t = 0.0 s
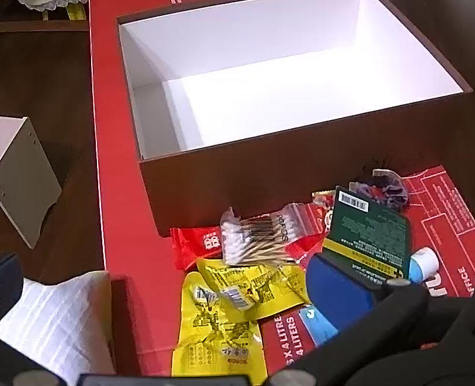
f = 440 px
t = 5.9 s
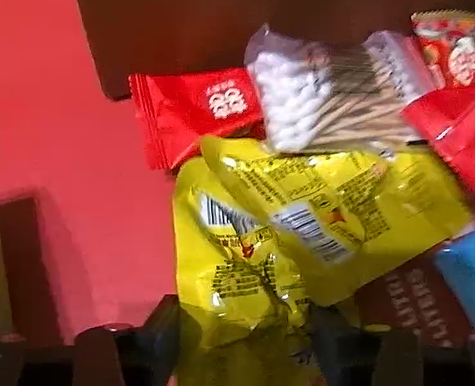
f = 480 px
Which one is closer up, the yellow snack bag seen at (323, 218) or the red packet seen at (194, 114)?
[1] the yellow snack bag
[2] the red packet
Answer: [1]
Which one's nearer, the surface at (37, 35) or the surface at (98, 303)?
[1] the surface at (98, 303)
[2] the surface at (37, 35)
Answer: [1]
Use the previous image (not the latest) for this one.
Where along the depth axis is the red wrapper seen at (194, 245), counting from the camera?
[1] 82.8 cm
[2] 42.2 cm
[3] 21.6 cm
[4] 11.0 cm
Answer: [2]
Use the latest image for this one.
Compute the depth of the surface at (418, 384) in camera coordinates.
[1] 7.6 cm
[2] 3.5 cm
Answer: [1]
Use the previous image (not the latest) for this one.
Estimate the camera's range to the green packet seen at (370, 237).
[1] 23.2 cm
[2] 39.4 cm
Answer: [2]
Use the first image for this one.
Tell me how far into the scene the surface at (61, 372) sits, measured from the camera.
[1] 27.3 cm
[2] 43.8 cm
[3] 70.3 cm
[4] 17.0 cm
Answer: [1]
